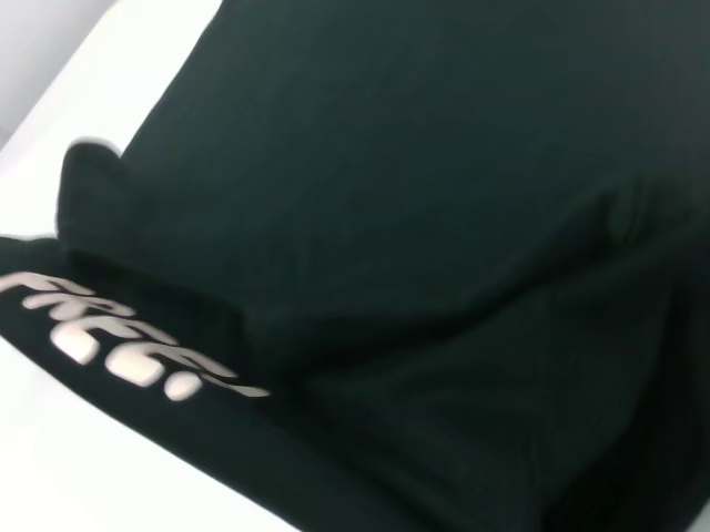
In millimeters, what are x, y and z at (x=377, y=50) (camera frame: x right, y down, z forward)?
(11, -147, 456)

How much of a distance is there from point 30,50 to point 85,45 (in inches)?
3.77

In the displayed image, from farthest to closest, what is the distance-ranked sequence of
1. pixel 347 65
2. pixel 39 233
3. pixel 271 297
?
pixel 39 233 > pixel 347 65 > pixel 271 297

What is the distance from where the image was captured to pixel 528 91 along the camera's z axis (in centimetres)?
36.3

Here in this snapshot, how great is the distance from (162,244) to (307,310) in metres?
0.17

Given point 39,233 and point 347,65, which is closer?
point 347,65

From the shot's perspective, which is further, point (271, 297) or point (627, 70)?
point (271, 297)

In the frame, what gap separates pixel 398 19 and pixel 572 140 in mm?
182

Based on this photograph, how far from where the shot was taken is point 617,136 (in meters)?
0.32

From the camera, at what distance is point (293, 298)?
15.00 inches

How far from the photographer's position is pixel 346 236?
0.39 m

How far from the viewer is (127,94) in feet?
2.23

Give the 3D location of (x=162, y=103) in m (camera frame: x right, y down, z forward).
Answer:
(-0.177, -0.147, 0.603)

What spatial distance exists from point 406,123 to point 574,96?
10.1cm

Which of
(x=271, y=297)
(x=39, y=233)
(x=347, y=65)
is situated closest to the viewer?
(x=271, y=297)

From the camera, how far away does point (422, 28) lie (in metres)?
0.44

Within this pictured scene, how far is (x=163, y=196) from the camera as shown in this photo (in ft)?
1.69

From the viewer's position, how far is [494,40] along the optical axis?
1.292ft

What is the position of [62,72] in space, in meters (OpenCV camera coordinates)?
(-0.377, -0.246, 0.855)

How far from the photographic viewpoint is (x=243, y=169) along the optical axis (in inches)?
18.86

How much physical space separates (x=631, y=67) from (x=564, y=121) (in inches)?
1.55

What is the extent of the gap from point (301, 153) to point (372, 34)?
0.10 meters

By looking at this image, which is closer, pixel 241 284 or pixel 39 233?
pixel 241 284
